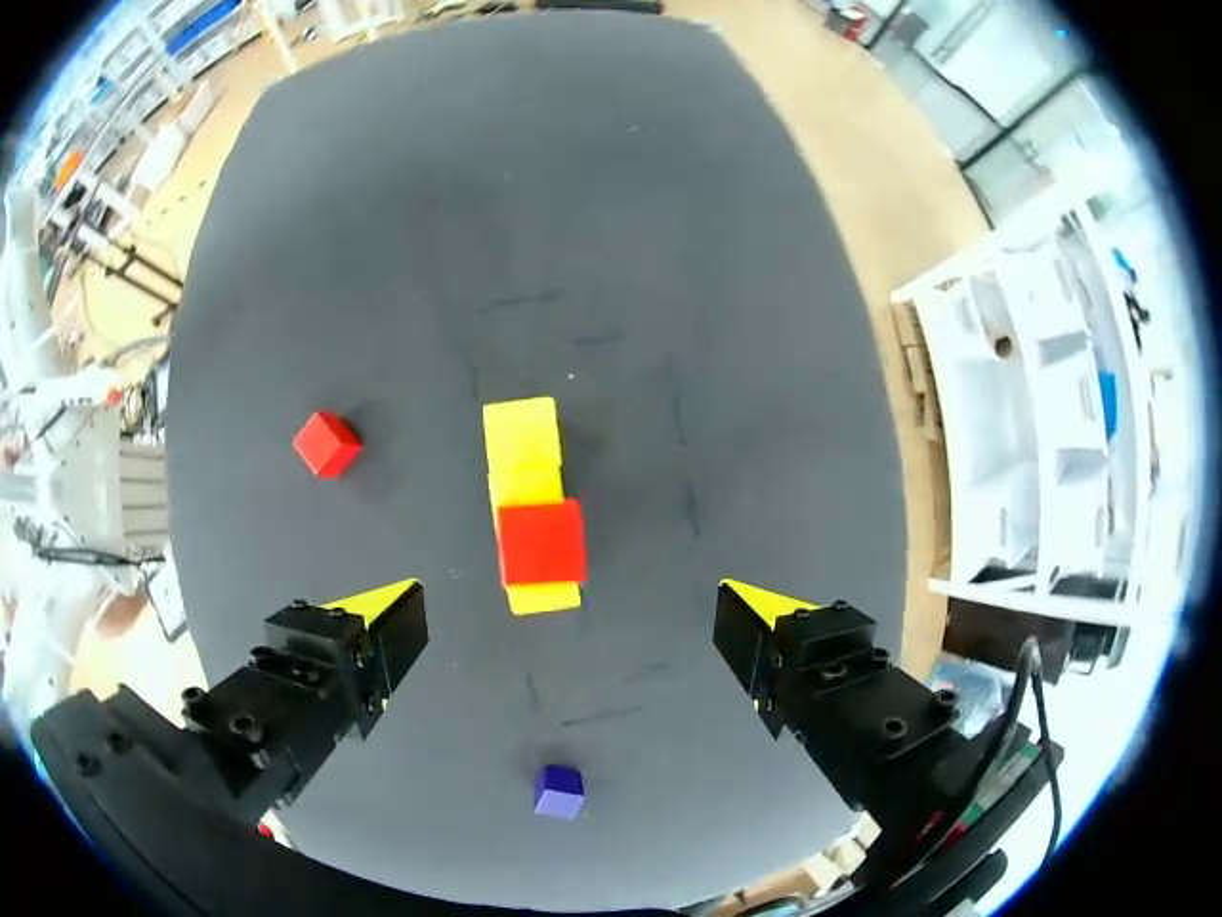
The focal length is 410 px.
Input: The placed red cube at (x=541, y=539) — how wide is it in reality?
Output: That'd be about 3 centimetres.
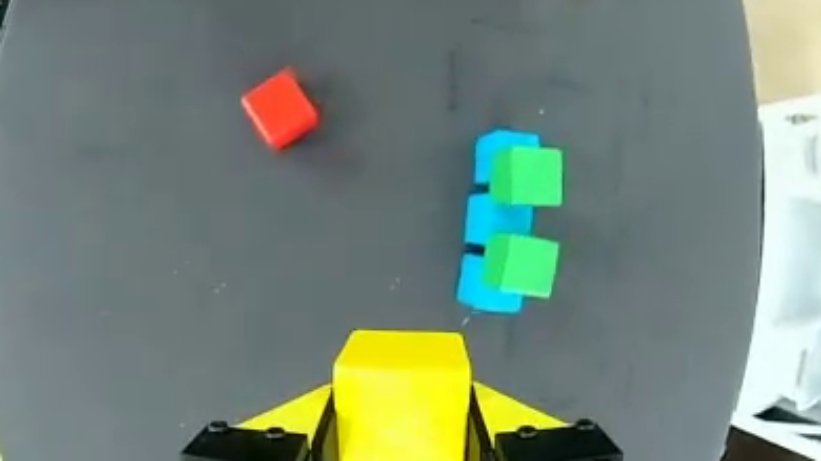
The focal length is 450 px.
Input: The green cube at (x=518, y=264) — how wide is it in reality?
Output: That'd be about 4 centimetres.
